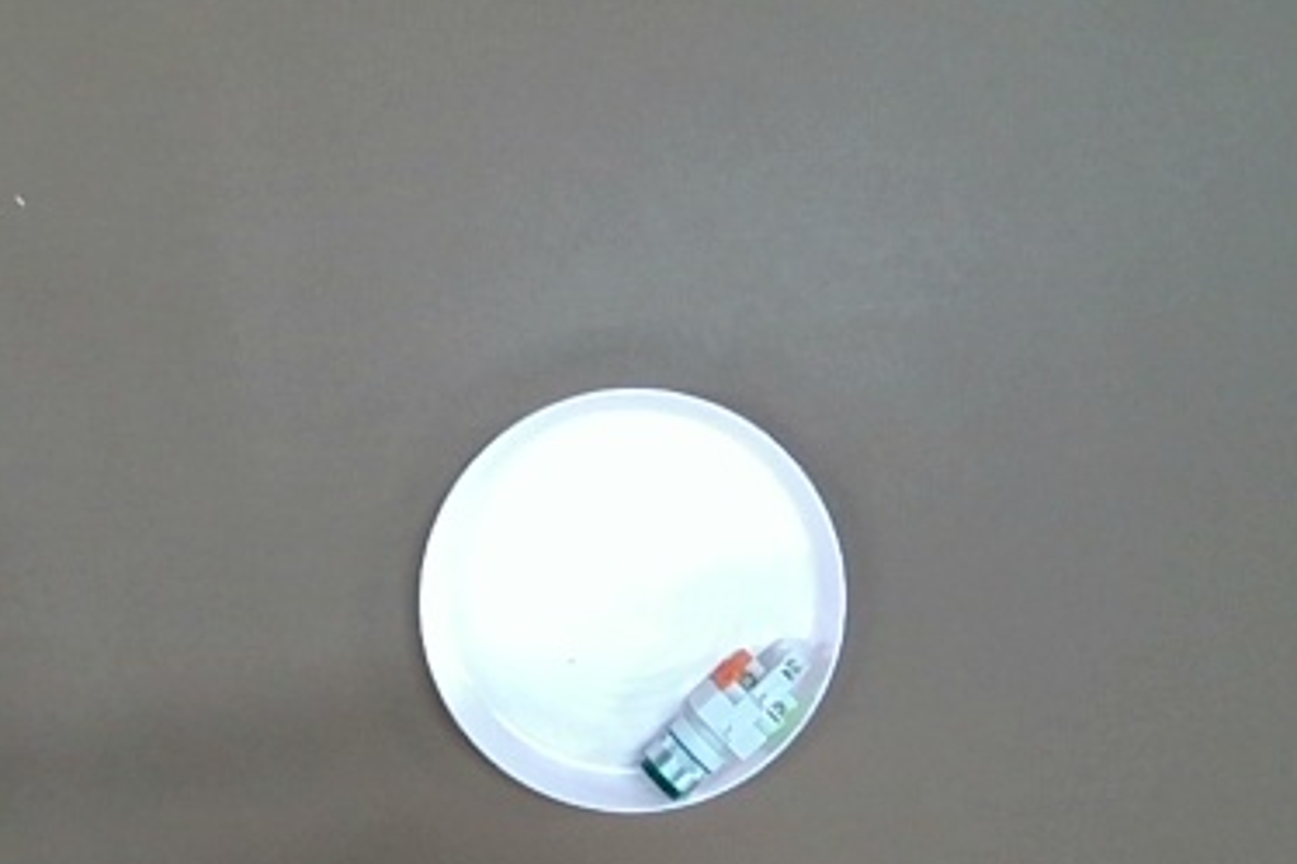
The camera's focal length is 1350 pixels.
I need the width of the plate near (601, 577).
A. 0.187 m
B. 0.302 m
A. 0.187 m

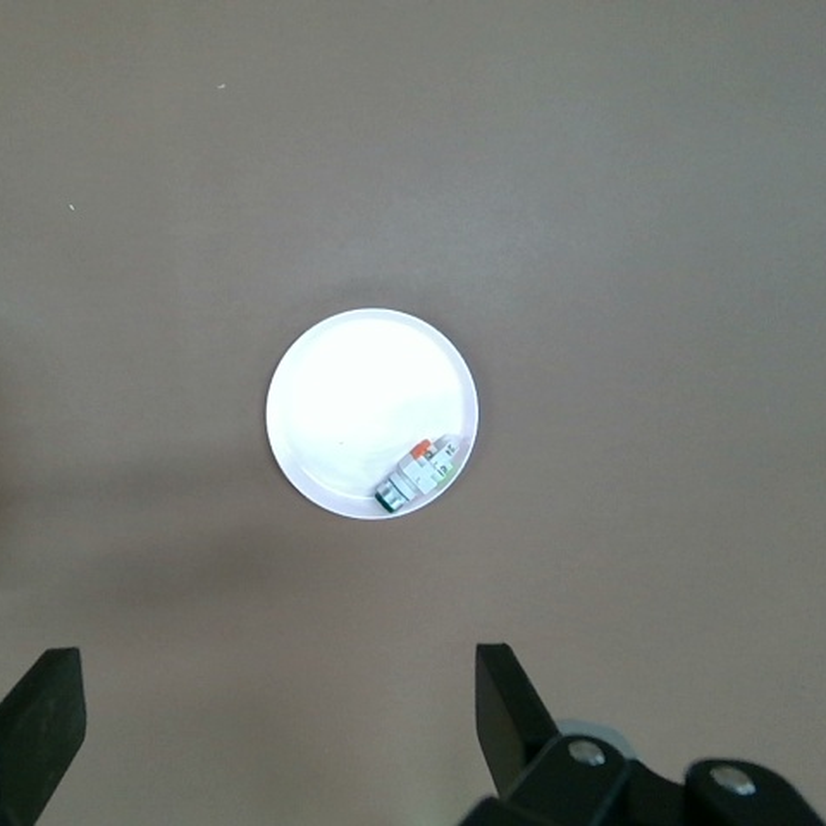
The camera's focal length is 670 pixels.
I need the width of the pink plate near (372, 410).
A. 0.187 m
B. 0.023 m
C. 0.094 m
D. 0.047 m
A. 0.187 m

